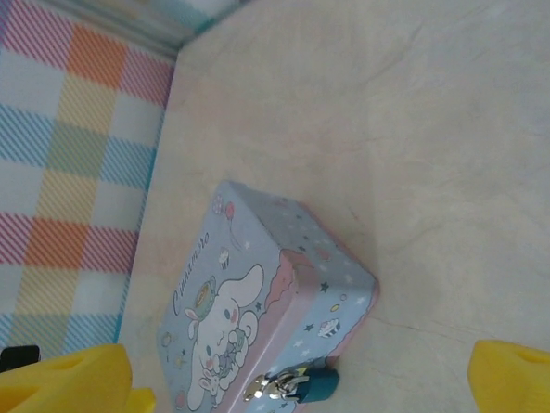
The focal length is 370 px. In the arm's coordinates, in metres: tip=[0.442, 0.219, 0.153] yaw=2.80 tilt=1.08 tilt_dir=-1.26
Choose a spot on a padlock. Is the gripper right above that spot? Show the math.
Padlock: pixel (320, 385)
Where the gripper would land: (506, 350)
Offset right in the picture ≈ -0.117 m
Offset up in the picture ≈ -0.023 m
Picture right, in the arm's axes = (cos(yaw), sin(yaw)) = (cos(2.80), sin(2.80)) = (-0.942, 0.335)
Picture up, in the arm's axes = (-sin(yaw), cos(yaw)) = (-0.335, -0.942)
Move = offset right · picture right + offset up · picture up = -0.117 · (-0.942, 0.335) + (-0.023) · (-0.335, -0.942) = (0.118, -0.018) m
New position = tip + move = (0.442, 0.219) + (0.118, -0.018) = (0.560, 0.201) m
Length of the move = √(0.118² + (-0.018)²) = 0.119 m
Lined up (within 0.02 m)? 0.119 ≥ 0.02, so no
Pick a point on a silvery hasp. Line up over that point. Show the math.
Silvery hasp: pixel (276, 386)
Where the gripper would land: (506, 350)
Offset right in the picture ≈ -0.126 m
Offset up in the picture ≈ -0.021 m
Picture right, in the arm's axes = (cos(yaw), sin(yaw)) = (cos(2.80), sin(2.80)) = (-0.942, 0.335)
Picture up, in the arm's axes = (-sin(yaw), cos(yaw)) = (-0.335, -0.942)
Move = offset right · picture right + offset up · picture up = -0.126 · (-0.942, 0.335) + (-0.021) · (-0.335, -0.942) = (0.126, -0.022) m
New position = tip + move = (0.442, 0.219) + (0.126, -0.022) = (0.568, 0.197) m
Length of the move = √(0.126² + (-0.022)²) = 0.128 m
Lined up before the move (within 0.02 m)? 0.128 ≥ 0.02, so no
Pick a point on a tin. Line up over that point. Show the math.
Tin: pixel (329, 288)
Where the gripper would land: (506, 350)
Offset right in the picture ≈ -0.073 m
Offset up in the picture ≈ 0.036 m
Picture right, in the arm's axes = (cos(yaw), sin(yaw)) = (cos(2.80), sin(2.80)) = (-0.942, 0.335)
Picture up, in the arm's axes = (-sin(yaw), cos(yaw)) = (-0.335, -0.942)
Move = offset right · picture right + offset up · picture up = -0.073 · (-0.942, 0.335) + 0.036 · (-0.335, -0.942) = (0.057, -0.058) m
New position = tip + move = (0.442, 0.219) + (0.057, -0.058) = (0.499, 0.161) m
Length of the move = √(0.057² + (-0.058)²) = 0.081 m
Lined up before the move (within 0.02 m)? 0.081 ≥ 0.02, so no
